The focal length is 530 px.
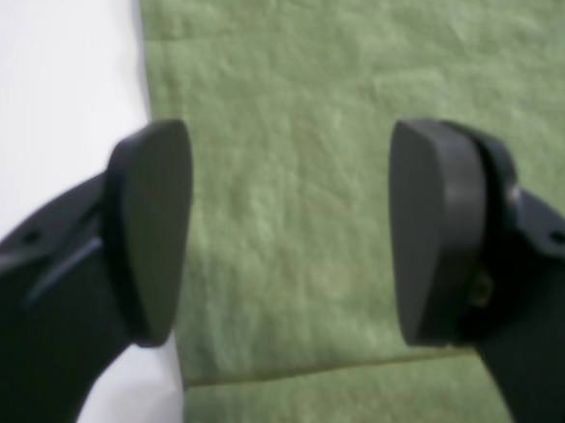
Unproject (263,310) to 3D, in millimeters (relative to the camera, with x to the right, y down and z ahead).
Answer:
(-7, 36, 196)

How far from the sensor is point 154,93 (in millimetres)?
222

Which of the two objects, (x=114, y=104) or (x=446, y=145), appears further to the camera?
(x=114, y=104)

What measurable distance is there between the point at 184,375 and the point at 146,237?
117mm

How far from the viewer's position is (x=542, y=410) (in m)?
0.078

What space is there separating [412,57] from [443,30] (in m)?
0.017

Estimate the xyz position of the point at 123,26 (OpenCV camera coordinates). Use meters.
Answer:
(-0.070, -0.083, 0.234)

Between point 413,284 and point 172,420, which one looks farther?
point 172,420

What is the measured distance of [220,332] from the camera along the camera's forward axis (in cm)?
19.7

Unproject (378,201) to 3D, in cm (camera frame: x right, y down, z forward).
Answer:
(3.6, -0.4, 19.8)

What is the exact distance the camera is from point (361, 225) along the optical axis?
19.7 centimetres

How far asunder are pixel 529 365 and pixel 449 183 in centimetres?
3.0

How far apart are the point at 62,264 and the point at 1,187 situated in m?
0.173

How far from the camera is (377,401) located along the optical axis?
18.1 centimetres

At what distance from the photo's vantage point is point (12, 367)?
2.78 inches

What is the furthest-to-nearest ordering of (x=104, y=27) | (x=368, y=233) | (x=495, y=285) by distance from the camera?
(x=104, y=27), (x=368, y=233), (x=495, y=285)

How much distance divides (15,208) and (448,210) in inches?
7.74

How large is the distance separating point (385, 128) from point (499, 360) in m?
0.130

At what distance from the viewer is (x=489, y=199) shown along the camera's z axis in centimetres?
8.3

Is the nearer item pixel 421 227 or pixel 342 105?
pixel 421 227

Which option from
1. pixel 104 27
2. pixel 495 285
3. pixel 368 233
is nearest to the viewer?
pixel 495 285

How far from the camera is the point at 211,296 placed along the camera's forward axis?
20.1cm

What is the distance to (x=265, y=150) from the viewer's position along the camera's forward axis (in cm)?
21.0
